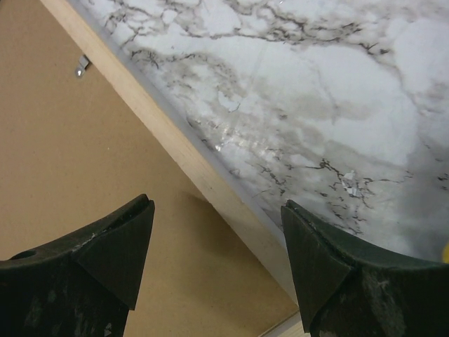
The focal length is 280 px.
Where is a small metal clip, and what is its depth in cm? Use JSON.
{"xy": [83, 62], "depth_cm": 20.2}
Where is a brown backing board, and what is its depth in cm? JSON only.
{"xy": [78, 156], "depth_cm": 20.8}
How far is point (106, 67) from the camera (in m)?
0.187
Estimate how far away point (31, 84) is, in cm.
22.2
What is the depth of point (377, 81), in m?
0.147
